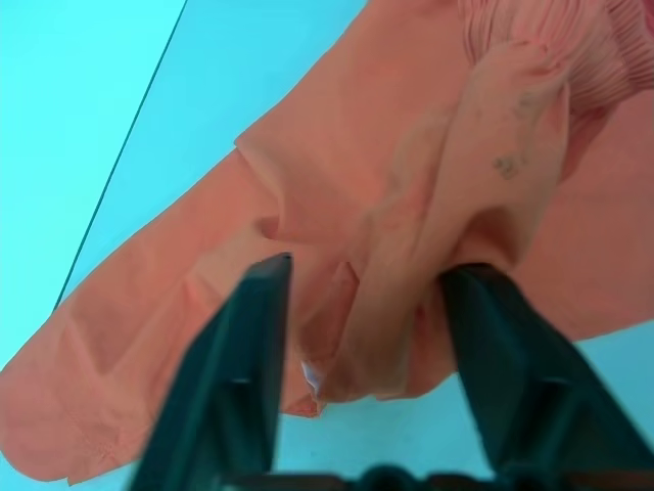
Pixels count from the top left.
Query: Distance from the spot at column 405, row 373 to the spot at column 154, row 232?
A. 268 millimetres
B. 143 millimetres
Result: B.
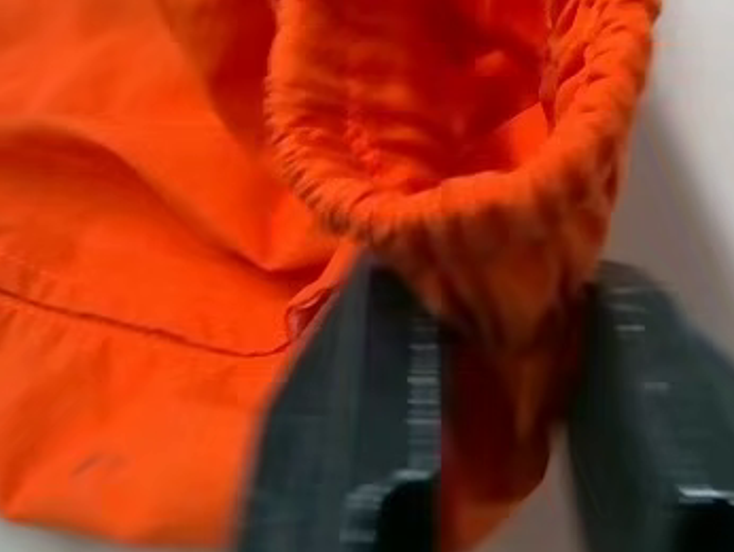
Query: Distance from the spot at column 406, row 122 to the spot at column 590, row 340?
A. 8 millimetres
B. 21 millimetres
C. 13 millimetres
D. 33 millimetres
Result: D.
